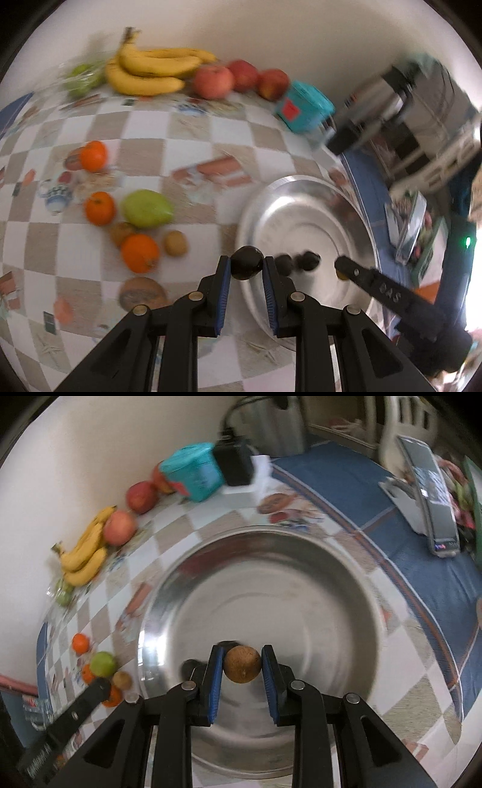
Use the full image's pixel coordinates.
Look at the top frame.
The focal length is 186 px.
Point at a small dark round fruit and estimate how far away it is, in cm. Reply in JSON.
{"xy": [246, 261], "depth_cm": 12.1}
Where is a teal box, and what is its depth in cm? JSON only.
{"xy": [304, 110], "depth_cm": 29.0}
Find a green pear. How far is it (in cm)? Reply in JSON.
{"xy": [148, 208], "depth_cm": 15.7}
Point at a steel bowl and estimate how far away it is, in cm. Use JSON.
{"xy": [304, 196], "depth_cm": 26.2}
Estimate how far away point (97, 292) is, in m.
0.131
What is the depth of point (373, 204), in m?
0.356
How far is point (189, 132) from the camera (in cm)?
24.5
